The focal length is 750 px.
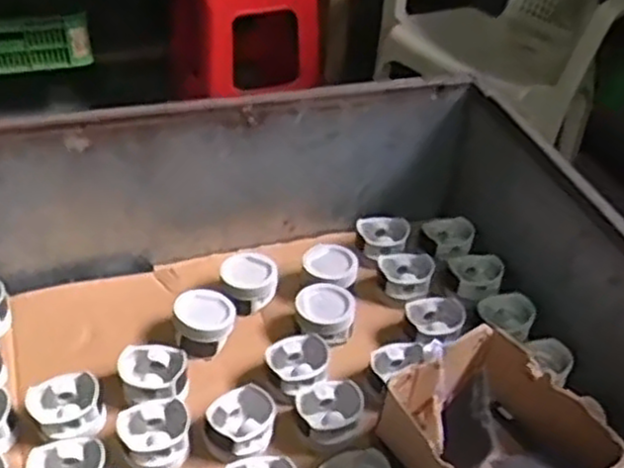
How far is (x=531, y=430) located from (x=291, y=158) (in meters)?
0.484

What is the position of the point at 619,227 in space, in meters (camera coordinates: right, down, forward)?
(0.338, -0.007, 0.826)

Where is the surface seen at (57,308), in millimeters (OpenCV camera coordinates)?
(-324, 96, 961)

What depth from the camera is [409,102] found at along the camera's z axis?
103.7cm

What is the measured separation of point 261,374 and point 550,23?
1355 millimetres

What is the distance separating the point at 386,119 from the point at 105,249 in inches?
16.63

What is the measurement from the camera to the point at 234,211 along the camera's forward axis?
108.0 cm

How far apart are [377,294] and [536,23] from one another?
3.713ft

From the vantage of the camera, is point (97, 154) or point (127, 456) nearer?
point (127, 456)

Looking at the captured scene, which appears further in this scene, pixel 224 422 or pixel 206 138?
pixel 206 138

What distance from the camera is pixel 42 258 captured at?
3.241ft

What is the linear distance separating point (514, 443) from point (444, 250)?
34.4 cm

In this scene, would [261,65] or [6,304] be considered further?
[261,65]

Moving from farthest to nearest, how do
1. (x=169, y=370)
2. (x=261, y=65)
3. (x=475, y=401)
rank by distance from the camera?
(x=261, y=65)
(x=169, y=370)
(x=475, y=401)

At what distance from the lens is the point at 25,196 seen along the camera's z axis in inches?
36.41

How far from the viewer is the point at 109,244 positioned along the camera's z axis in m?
1.026

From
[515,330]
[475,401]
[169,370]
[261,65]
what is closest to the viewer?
[475,401]

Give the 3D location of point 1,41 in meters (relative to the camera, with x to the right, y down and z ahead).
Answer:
(-0.739, -0.453, 1.866)

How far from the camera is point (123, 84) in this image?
238.8 centimetres

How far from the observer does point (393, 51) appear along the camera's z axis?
1.710 m

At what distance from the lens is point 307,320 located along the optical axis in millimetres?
927

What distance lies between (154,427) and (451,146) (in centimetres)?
56.7

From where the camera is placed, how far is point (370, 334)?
98.2 centimetres
